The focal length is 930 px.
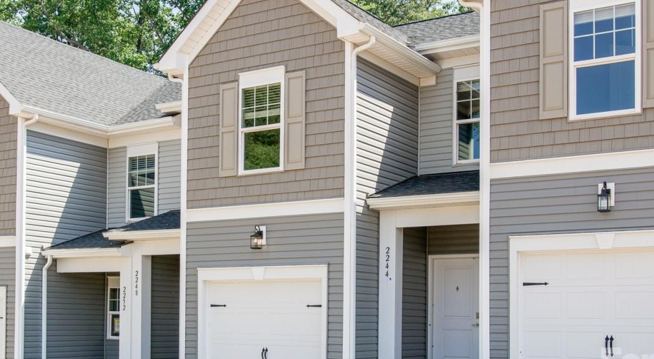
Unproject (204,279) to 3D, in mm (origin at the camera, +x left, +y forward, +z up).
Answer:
(2122, 16063, -1739)

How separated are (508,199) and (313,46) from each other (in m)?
4.25

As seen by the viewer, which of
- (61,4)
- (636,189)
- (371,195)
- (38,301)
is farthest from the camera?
(61,4)

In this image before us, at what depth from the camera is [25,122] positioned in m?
18.5

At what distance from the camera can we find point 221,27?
1621 centimetres

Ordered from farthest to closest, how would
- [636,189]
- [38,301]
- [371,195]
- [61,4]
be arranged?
[61,4], [38,301], [371,195], [636,189]

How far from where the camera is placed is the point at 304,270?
49.1 ft

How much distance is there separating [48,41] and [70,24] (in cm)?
1721

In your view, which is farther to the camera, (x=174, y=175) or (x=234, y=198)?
(x=174, y=175)

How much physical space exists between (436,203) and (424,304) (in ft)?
8.90

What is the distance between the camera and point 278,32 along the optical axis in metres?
15.6

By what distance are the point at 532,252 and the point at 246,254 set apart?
4.96 metres

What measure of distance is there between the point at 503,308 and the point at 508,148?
223 cm

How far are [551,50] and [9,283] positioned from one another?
460 inches

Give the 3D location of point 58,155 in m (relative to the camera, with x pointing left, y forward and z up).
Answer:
(5.67, 19.40, 0.50)

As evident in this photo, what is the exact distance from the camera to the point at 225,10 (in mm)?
16160

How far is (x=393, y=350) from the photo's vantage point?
14.9 m

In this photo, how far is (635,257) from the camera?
12322mm

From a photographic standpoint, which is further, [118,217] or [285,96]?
[118,217]

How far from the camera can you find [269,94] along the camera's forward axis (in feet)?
51.4

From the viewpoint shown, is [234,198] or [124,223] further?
[124,223]

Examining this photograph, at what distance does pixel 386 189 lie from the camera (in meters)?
15.6

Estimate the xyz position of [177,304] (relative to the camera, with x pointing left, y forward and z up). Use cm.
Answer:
(315, 1946, -262)
